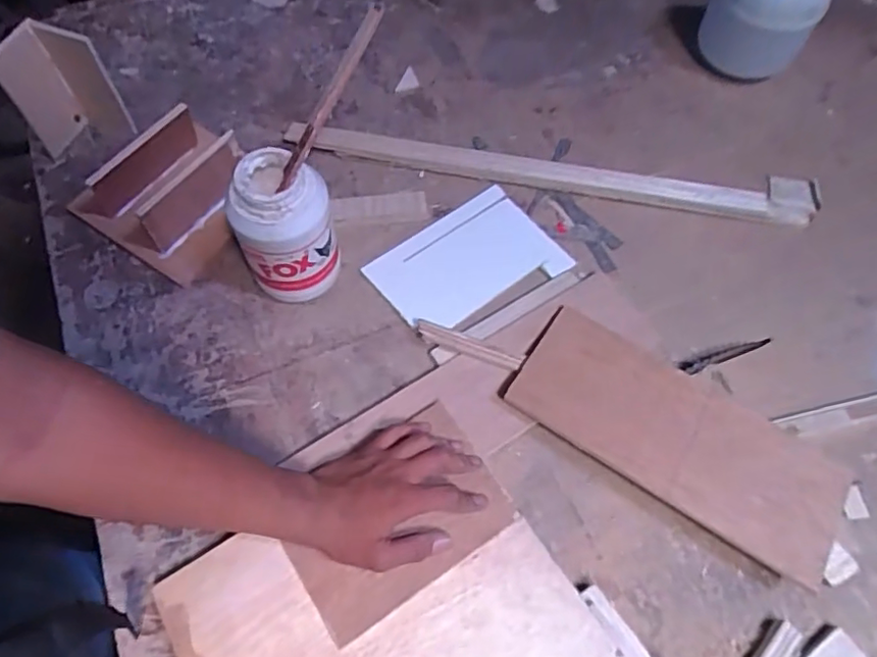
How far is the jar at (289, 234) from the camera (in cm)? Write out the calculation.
Opposite edges: (269, 146), (297, 303)
Physical size: about 16.2 cm
Apparent size = sqrt((297 - 269)^2 + (303 - 146)^2) = 159 px
Focal length: about 600 px
Depth = focal length * physical size / apparent size = 600 * 16.2 / 159 = 61.1 cm
